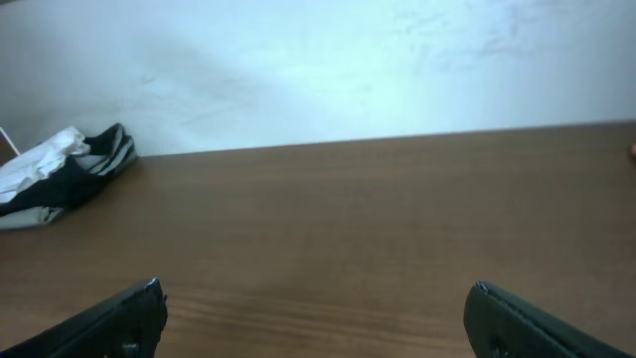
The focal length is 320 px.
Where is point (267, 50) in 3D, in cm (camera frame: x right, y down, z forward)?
(-8.6, -23.1, 58.3)

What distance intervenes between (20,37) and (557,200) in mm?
1037

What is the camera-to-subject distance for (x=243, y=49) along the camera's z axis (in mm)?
593

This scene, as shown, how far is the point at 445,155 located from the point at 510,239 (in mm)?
204

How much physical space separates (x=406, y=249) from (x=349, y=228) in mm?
77

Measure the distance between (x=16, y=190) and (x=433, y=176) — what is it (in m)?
0.74

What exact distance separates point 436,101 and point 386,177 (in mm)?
182

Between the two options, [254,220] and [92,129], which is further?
[92,129]

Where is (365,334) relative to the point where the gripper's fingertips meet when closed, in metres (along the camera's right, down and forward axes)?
(0.042, 0.097, 0.176)

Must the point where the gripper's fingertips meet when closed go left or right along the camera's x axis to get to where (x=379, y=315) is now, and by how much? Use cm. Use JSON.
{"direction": "right", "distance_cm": 5.7}

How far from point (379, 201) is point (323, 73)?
27.3cm

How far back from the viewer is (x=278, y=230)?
0.42 m

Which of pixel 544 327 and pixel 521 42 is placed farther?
pixel 521 42

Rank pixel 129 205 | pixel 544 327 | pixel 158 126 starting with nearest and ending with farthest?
pixel 544 327, pixel 129 205, pixel 158 126

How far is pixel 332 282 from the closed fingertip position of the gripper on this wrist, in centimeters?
24.3

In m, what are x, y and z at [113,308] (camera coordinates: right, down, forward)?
(-0.045, 0.029, 0.072)

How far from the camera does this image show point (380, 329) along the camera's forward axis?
27.2 centimetres

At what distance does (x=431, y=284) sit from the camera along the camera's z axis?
0.991 ft

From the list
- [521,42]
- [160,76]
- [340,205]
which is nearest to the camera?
[340,205]

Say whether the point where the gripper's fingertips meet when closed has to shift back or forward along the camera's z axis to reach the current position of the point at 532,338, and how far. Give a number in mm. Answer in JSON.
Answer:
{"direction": "back", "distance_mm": 27}

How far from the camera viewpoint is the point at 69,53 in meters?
0.69

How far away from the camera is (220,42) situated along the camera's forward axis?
0.60 m

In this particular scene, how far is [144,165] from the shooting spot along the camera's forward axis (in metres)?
0.72

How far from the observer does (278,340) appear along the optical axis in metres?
0.28

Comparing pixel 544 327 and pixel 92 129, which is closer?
pixel 544 327

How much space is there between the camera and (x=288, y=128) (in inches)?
25.75

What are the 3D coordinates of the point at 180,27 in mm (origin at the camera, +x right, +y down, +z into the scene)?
(-253, -282, 600)
